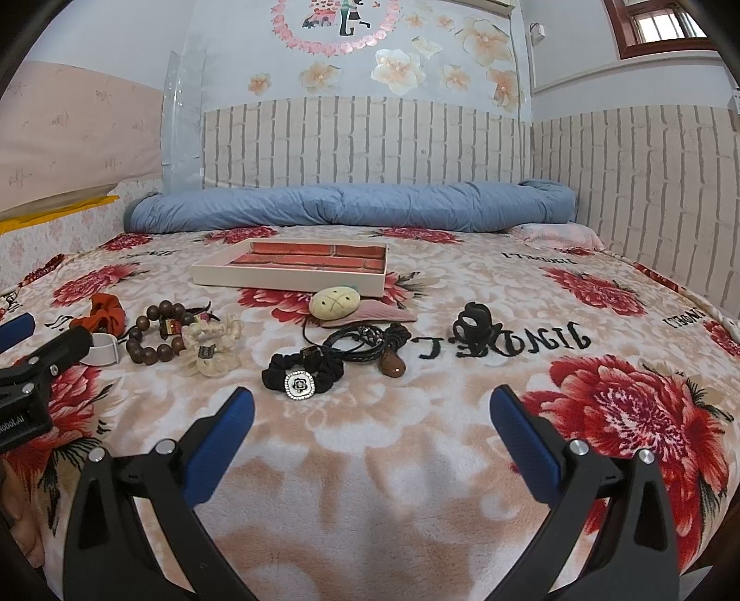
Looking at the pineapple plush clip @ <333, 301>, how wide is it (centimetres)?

3.9 cm.

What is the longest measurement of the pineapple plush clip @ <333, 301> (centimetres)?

6.1 cm.

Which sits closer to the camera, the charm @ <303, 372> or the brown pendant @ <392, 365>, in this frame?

The charm.

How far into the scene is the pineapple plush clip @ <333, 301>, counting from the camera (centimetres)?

31.8 cm.

